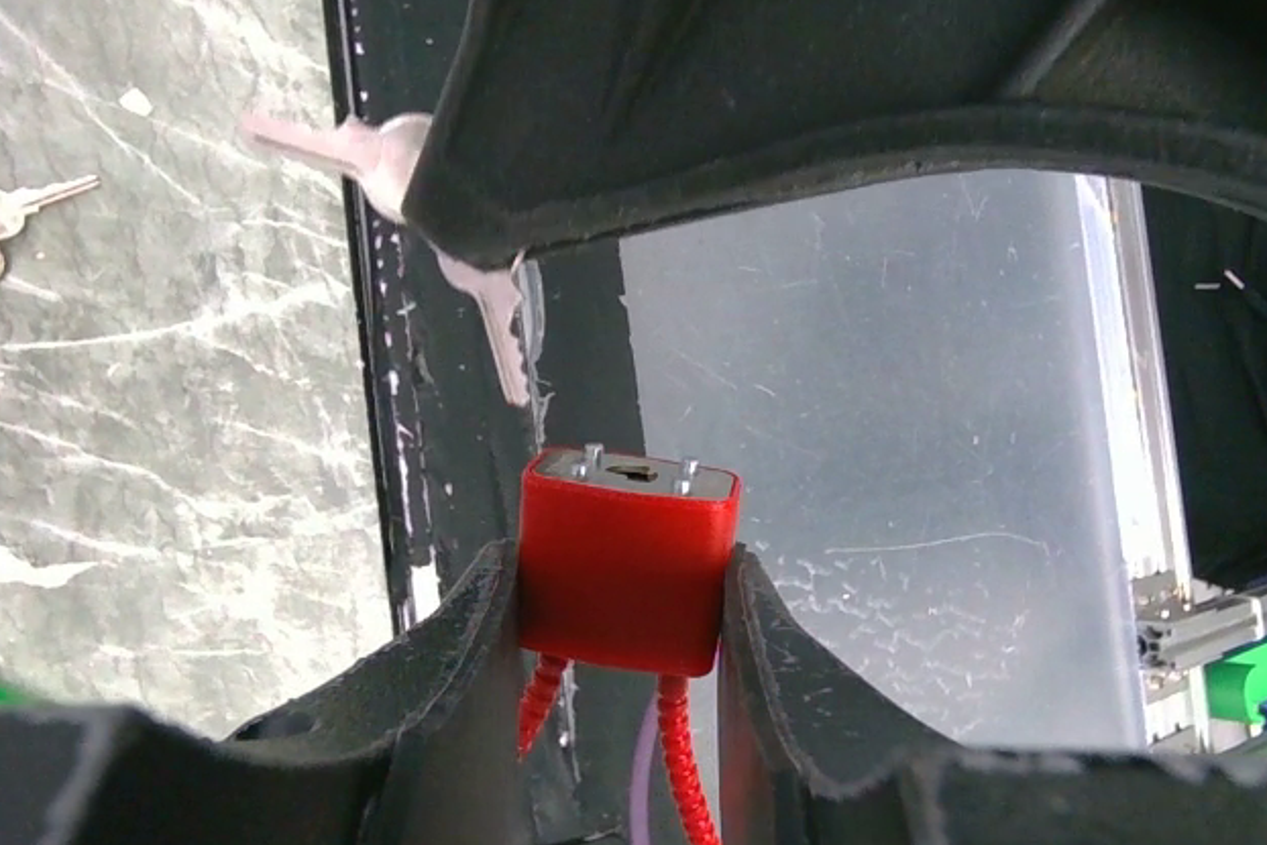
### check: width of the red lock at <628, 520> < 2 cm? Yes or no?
no

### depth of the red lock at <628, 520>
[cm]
Looking through the camera, the red lock at <628, 520> is about 13.0 cm away.

